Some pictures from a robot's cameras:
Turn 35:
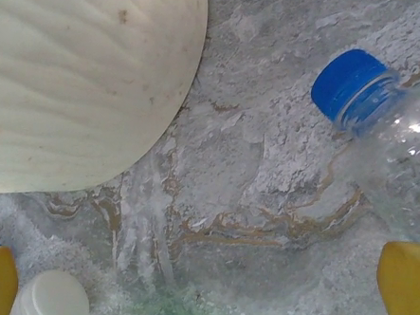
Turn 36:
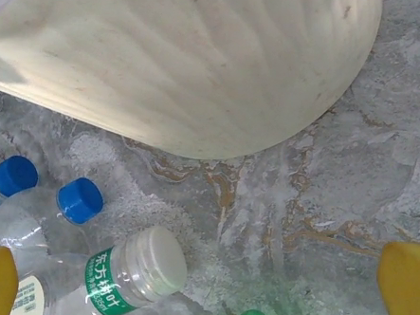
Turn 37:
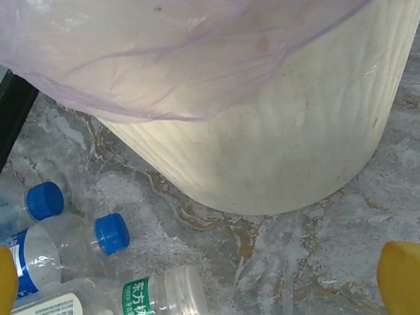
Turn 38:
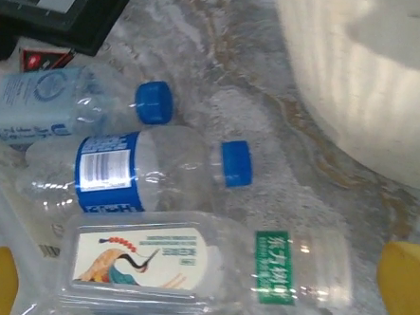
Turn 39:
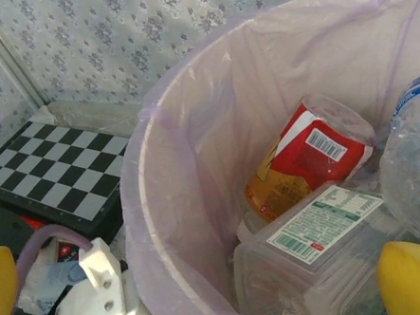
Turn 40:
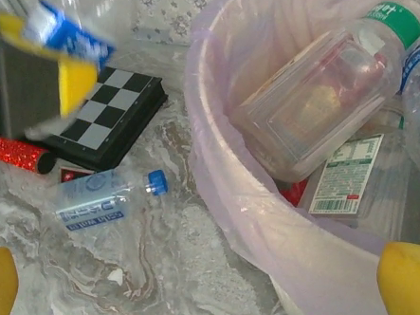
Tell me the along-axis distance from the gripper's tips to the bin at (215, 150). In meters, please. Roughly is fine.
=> 0.08 m forward.
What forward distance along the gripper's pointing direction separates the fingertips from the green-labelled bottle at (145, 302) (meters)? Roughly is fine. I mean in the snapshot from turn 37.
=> 0.10 m more.
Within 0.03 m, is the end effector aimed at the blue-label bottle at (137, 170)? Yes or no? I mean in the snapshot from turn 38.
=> No
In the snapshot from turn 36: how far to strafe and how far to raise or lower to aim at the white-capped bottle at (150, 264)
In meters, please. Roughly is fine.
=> Slide 0.02 m left and 0.09 m down.
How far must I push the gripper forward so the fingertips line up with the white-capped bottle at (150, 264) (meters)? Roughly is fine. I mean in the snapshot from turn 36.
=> 0.08 m or so.
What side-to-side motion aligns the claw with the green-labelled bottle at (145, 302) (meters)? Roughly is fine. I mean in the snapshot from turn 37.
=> Estimate: 0.03 m left.
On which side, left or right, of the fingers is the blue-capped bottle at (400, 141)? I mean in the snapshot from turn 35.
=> Right!
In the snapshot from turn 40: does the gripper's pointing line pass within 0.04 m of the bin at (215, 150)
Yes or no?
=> Yes
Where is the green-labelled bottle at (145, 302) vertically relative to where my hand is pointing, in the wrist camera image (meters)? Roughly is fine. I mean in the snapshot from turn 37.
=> Approximately 0.14 m down.
